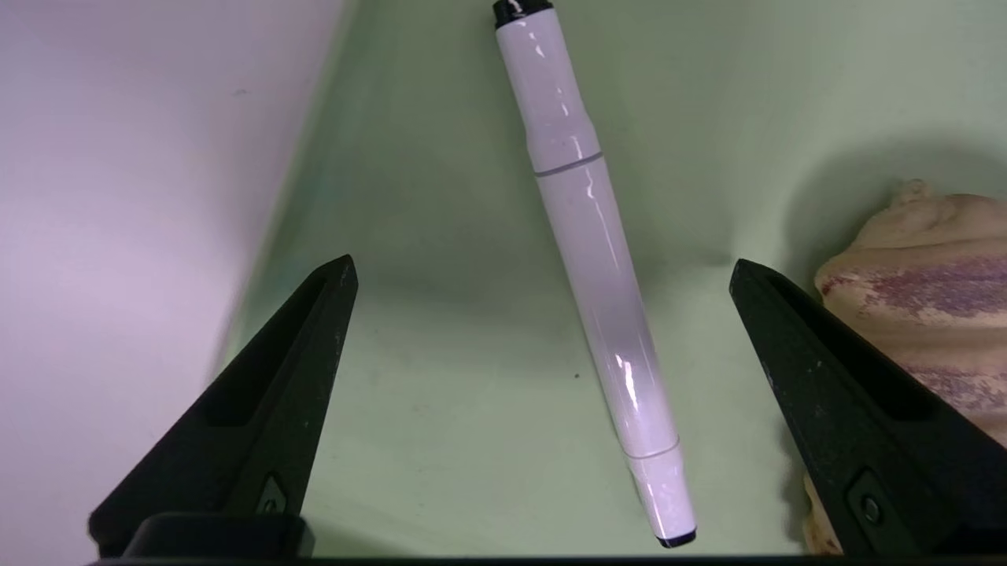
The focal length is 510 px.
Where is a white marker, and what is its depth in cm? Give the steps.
Pixel: (590, 266)
Opposite edges: (568, 279), (632, 260)
Size in the image = sqrt((632 - 568)**2 + (279 - 260)**2) = 67 px
Physical size ~ 1.6 cm
Depth = focal length * physical size / size in the image = 510 * 1.6 / 67 = 12.2 cm
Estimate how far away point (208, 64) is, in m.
0.12
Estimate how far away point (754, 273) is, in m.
0.11
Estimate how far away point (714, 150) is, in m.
0.13
